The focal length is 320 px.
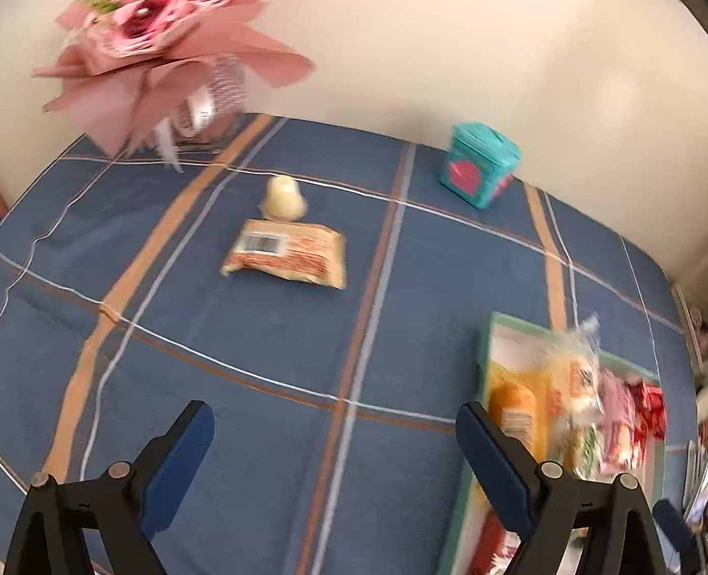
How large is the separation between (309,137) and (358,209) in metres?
0.164

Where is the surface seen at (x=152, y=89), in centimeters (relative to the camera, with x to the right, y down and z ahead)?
(-20.1, -21.4, 22.9)

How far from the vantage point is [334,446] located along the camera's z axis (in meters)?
0.201

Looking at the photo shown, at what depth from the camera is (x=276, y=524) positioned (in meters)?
0.163

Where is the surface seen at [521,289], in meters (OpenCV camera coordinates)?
(0.182, -0.001, 0.309)

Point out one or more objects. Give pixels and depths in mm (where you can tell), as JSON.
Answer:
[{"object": "shallow green-rimmed white tray", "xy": [464, 539], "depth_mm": 166}, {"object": "pink wrapped bouquet", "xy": [154, 41]}, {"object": "orange-and-white snack packet", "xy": [285, 253], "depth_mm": 251}, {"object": "teal toy box", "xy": [479, 162], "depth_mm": 330}, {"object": "small pale jelly cup", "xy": [283, 198], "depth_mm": 298}]

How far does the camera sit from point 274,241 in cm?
25.5

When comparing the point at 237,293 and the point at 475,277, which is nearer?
the point at 237,293

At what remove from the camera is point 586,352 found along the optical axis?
0.699 ft

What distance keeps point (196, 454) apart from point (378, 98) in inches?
18.50

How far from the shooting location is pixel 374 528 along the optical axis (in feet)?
0.559

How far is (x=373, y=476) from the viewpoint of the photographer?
19.3cm

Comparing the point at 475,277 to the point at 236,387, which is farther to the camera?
the point at 475,277

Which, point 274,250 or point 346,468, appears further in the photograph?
point 274,250

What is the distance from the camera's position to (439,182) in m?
0.391

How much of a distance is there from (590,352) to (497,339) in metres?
0.091

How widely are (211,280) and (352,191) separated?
0.184 metres

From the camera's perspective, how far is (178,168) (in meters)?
0.306
